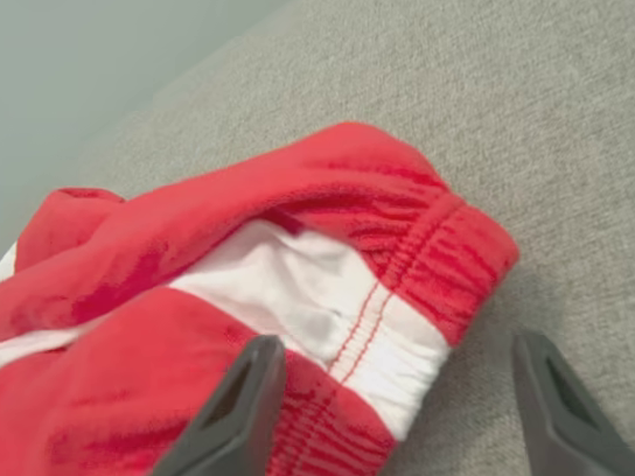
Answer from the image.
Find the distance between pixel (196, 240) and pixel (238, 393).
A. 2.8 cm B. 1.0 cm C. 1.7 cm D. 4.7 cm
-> D
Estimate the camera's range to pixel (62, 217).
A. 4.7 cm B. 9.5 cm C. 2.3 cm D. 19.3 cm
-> D
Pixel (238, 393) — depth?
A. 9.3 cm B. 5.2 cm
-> A
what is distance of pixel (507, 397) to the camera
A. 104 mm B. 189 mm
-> A
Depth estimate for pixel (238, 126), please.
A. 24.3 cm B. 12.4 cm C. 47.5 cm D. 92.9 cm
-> A
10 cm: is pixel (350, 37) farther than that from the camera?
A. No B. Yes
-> B
